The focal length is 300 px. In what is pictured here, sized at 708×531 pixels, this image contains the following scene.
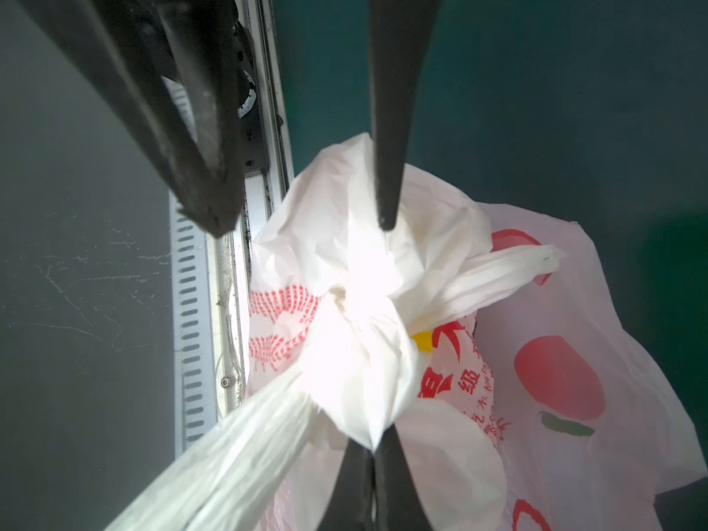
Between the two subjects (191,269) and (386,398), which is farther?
(191,269)

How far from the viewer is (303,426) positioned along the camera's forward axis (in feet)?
0.27

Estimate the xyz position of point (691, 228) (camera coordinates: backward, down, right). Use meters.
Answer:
(-0.297, -0.036, 0.352)

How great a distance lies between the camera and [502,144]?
13.29 inches

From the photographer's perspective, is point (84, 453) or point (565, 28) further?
point (565, 28)

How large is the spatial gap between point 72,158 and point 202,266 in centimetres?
22.9

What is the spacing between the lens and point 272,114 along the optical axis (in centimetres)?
37.0

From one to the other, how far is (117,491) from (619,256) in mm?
534

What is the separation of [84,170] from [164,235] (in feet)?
0.47

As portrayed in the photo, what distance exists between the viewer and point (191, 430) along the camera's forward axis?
29.4 centimetres

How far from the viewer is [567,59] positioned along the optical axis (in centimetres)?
35.7

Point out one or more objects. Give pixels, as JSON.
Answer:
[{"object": "plastic bag", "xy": [439, 359]}]

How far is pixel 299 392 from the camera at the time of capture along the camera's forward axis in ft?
0.27

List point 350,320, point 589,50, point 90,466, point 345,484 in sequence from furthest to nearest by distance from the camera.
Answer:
point 589,50 → point 90,466 → point 350,320 → point 345,484

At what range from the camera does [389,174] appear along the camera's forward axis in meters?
0.07

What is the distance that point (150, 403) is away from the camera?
0.30m

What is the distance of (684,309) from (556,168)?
0.18 m

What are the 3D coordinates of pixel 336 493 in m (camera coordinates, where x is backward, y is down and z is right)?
(-0.062, 0.044, -0.004)
